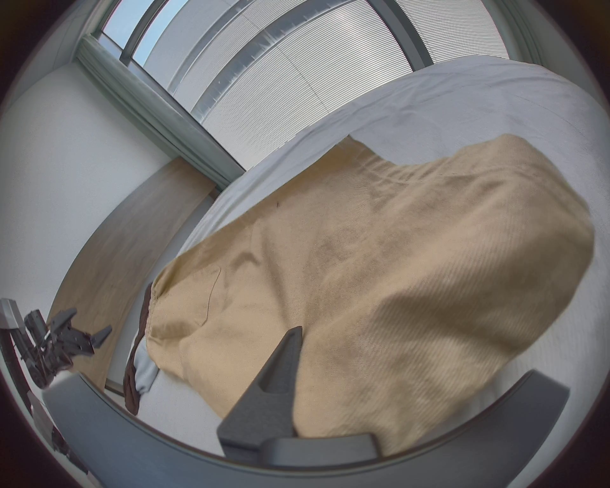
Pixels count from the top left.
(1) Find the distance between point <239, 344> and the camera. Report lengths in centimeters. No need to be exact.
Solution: Maybe 11 centimeters.
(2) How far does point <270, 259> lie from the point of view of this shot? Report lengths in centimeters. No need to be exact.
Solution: The depth is 15 centimeters.
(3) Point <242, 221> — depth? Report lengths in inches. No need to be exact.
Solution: 9 inches or so.
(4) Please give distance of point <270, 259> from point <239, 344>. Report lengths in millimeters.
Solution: I get 78 millimeters.
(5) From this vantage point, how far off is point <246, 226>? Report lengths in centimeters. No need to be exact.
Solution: Close to 22 centimeters.
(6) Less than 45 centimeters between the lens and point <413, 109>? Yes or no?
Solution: yes
